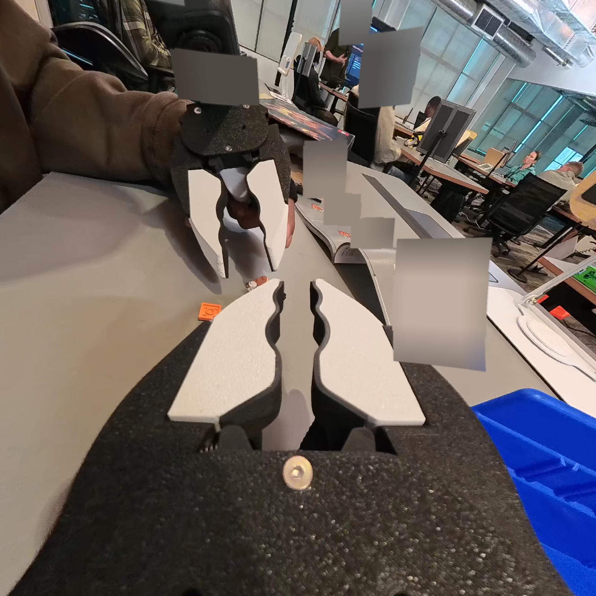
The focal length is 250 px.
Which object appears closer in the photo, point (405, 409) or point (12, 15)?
point (405, 409)

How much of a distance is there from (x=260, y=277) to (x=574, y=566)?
1.023 feet

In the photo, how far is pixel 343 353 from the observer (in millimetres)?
83

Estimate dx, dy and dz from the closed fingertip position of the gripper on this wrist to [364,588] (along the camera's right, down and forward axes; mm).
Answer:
(10, 52, -107)

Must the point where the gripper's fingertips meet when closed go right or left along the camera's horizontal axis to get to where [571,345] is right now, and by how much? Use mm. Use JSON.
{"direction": "right", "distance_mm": 428}

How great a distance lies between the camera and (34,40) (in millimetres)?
239

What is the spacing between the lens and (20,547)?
0.332 feet

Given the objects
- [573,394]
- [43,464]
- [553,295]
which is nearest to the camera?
[43,464]

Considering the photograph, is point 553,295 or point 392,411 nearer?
point 392,411

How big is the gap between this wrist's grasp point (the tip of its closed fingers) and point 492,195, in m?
5.408

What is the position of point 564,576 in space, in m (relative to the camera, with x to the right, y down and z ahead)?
(0.170, 0.177, 0.159)

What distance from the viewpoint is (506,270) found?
3.251m

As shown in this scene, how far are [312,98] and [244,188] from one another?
4.382m

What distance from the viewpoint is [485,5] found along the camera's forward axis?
4.679 metres

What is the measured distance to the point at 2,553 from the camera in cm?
9.9

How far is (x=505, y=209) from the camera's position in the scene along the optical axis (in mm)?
3230

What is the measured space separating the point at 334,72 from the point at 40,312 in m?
5.319

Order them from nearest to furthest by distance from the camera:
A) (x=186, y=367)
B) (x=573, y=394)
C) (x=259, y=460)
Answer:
1. (x=259, y=460)
2. (x=186, y=367)
3. (x=573, y=394)

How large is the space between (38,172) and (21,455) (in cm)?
29.3

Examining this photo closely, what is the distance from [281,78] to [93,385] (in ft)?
9.893

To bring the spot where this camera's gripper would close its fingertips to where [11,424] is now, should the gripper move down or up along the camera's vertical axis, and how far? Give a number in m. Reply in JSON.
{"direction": "down", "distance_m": 0.072}

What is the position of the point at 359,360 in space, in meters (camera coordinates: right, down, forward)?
(0.020, 0.020, 0.081)

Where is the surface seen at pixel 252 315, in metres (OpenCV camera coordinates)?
(-0.018, 0.007, 0.099)

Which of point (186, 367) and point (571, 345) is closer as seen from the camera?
point (186, 367)

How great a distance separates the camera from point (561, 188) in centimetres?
290.0

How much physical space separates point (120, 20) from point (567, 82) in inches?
303.64

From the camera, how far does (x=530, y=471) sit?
5.33 inches
